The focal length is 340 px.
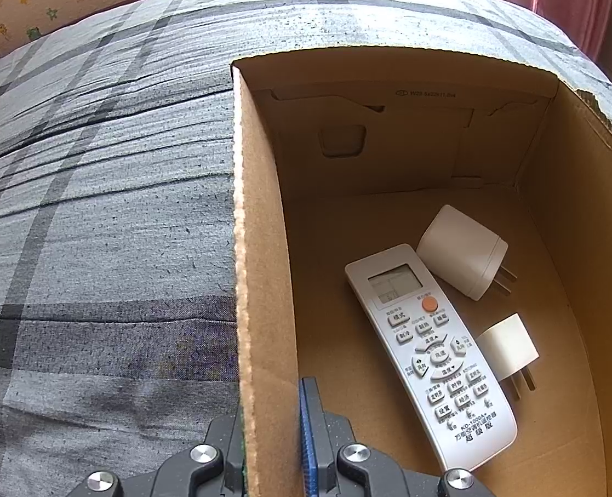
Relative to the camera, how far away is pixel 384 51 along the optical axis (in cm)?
15.8

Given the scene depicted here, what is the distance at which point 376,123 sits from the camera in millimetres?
198

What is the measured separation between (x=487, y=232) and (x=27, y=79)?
2.665ft

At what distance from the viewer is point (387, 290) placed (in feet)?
0.609

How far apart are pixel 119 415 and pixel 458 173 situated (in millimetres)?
285

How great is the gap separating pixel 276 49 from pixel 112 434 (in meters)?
0.440

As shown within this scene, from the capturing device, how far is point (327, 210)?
9.19 inches

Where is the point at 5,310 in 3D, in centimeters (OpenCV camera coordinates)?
(-24.5, 4.0, 19.2)

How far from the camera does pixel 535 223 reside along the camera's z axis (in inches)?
8.97

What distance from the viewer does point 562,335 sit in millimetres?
178

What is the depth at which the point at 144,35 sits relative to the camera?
1.513ft

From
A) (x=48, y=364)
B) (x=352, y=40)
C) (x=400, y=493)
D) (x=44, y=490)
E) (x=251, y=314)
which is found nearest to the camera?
(x=400, y=493)

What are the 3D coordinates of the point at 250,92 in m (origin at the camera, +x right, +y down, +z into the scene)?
(-0.028, -0.086, 0.168)

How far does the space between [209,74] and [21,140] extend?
28.1 centimetres

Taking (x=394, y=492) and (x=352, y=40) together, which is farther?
(x=352, y=40)

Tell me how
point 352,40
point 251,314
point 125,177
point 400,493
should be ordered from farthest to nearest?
point 352,40 > point 125,177 > point 251,314 > point 400,493

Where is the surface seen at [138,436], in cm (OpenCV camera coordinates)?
(-9.4, 10.3, 15.0)

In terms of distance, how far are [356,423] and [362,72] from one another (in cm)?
18.9

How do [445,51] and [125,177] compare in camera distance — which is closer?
[445,51]

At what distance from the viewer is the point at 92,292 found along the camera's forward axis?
8.02 inches

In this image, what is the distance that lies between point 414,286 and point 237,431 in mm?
135

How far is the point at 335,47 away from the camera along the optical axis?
0.509ft

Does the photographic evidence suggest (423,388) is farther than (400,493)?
Yes
